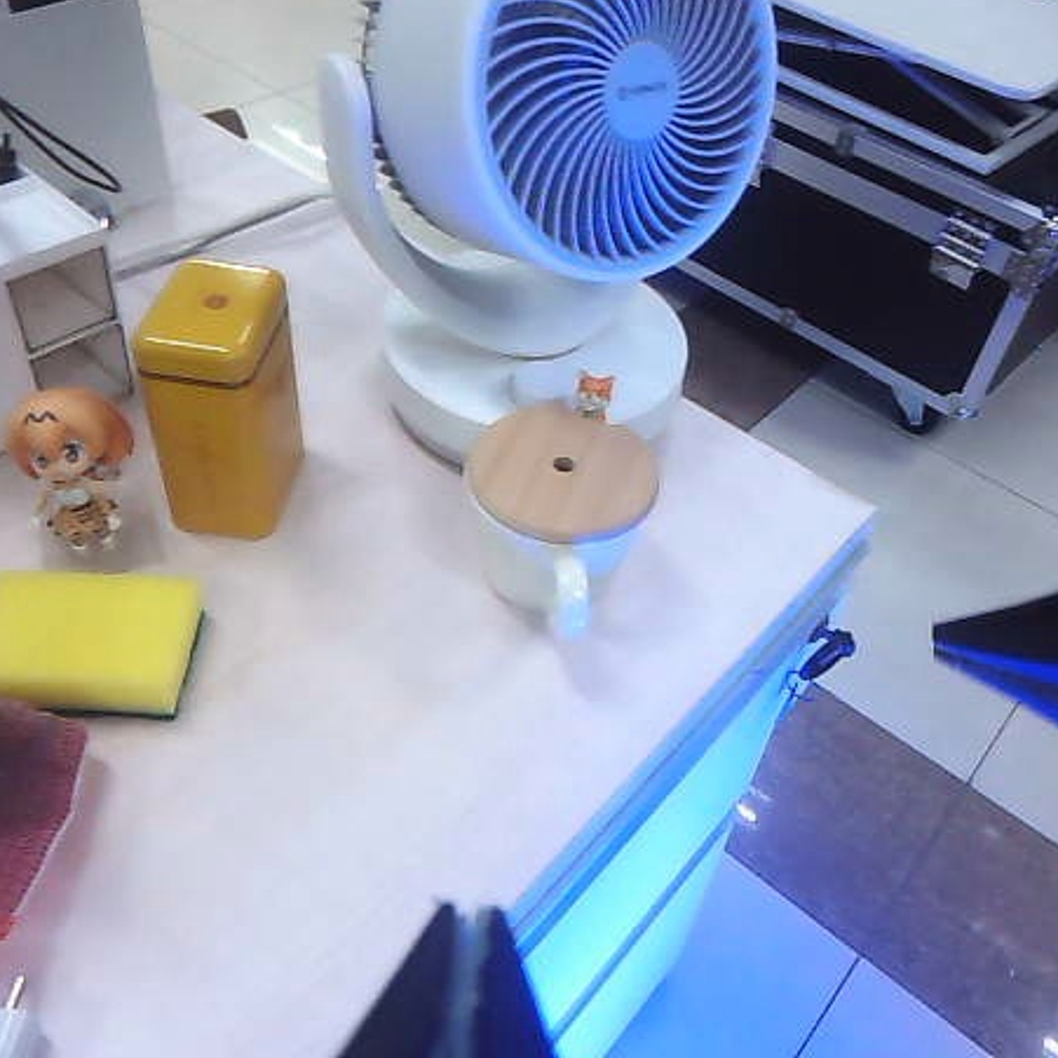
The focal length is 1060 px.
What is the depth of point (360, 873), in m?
0.485
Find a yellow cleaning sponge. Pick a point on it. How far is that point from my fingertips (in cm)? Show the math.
Where the fingertips would meet: at (469, 924), depth ≈ 9.5 cm
Yellow cleaning sponge: at (62, 641), depth ≈ 51.9 cm
Ahead = object depth − fingertip depth = 51.9 − 9.5 = 42.4 cm
Right of the fingertips ≈ -23.9 cm
Down from the fingertips ≈ 3.2 cm
Distance = √(ahead² + right² + down²) = √(42.4² + (-23.9)² + 3.2²) = 48.8 cm
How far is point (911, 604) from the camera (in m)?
1.657
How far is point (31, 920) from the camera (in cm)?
45.5
